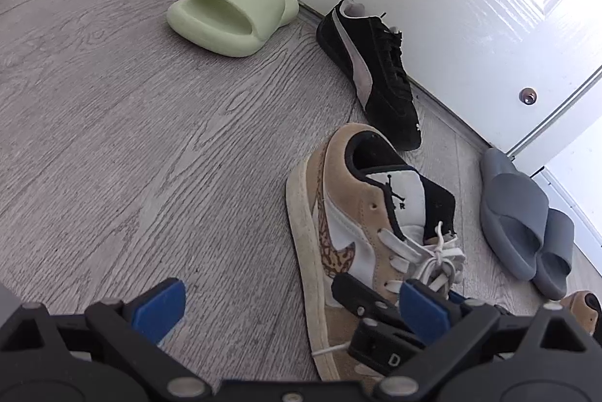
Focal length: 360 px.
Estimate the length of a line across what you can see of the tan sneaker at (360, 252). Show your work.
Physical size ≈ 11.9 cm
Endpoints: (299, 263), (456, 236)
Size in the image = sqrt((456 - 299)^2 + (263 - 236)^2) = 159 px
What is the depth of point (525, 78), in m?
0.524
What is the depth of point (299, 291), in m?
0.274
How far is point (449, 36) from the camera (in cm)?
53.1
